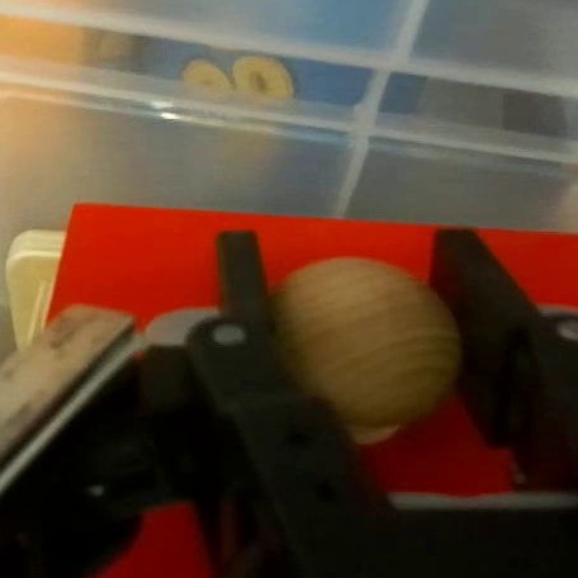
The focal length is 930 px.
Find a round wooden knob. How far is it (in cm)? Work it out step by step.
Pixel: (365, 322)
Opposite edges: (299, 270), (435, 407)
Size in pixels = sqrt((435 - 299)^2 + (407 - 270)^2) = 193 px
Actual size: about 3.1 cm
Depth = focal length * actual size / size in pixels = 930 * 3.1 / 193 = 14.9 cm
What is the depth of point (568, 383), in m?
0.110
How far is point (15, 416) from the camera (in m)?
0.105
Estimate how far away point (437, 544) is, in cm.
8.8
